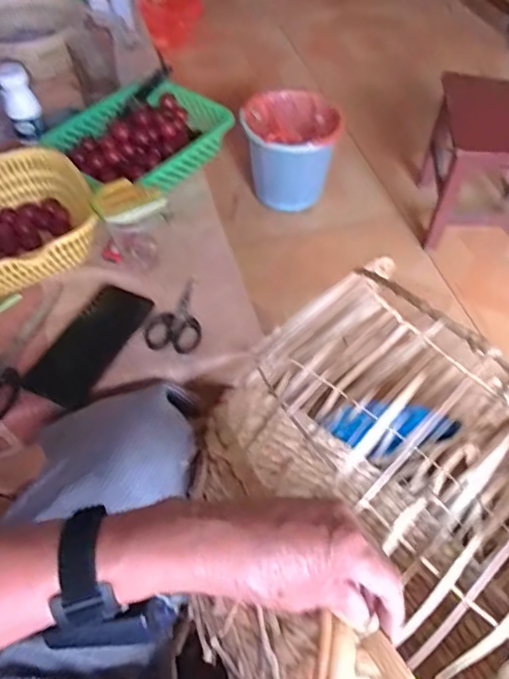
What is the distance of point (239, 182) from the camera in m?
1.455

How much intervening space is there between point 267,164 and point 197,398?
0.745 m

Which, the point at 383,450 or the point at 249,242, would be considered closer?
the point at 383,450

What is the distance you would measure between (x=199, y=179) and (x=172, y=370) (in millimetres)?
317

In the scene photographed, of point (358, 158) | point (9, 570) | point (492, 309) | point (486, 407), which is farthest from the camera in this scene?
point (358, 158)

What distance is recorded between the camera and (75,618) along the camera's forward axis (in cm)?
32.0

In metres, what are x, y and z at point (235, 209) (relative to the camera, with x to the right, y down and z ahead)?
(-0.046, -0.332, 1.376)

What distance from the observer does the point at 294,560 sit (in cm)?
33.2

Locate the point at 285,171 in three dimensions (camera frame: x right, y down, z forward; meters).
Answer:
(0.074, -0.394, 1.254)

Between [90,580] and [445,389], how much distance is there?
0.678 meters

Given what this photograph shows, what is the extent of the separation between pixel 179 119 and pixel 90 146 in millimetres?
145

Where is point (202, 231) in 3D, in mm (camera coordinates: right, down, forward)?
(-71, -149, 738)

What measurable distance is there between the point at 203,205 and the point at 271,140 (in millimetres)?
499

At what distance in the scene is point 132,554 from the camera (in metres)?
0.324

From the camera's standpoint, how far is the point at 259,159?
1248 millimetres

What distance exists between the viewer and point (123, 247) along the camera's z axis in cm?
68.3

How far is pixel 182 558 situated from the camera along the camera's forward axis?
326 millimetres

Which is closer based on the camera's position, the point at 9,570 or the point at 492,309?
the point at 9,570

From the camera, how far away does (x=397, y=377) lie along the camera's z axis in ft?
2.842

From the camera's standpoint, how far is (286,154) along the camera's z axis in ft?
3.970

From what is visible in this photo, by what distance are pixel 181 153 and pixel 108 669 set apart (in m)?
0.603

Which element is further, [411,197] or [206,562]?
[411,197]

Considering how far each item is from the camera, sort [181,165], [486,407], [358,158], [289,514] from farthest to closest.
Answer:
1. [358,158]
2. [486,407]
3. [181,165]
4. [289,514]
